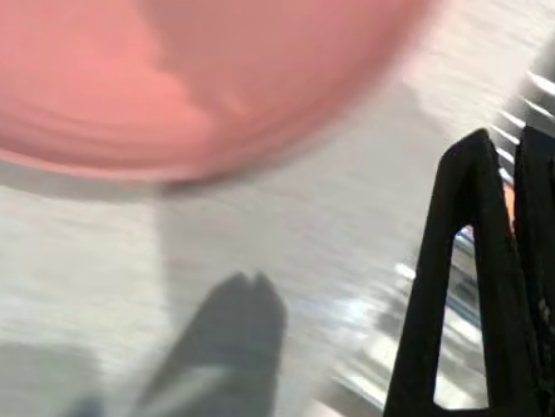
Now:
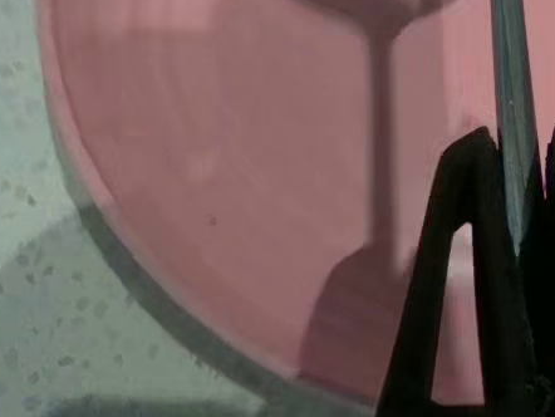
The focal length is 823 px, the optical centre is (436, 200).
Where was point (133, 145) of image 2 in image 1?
out of view
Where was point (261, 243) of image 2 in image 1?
out of view
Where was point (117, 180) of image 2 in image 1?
out of view
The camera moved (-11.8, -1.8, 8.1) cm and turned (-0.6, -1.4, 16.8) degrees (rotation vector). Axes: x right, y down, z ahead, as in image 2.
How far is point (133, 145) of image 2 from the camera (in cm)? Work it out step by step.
Match in image 1: out of view, so can't triangulate
Depth by eye: about 16.7 cm
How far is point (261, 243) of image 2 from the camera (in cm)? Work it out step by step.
Match in image 1: out of view, so can't triangulate
Depth by eye: about 16.8 cm
